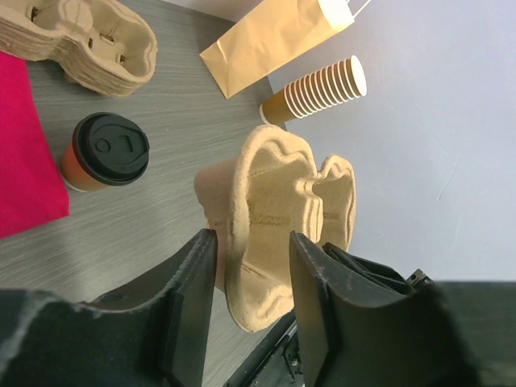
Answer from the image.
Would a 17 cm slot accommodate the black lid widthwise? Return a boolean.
True
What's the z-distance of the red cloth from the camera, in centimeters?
35.4
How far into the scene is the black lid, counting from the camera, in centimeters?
35.7
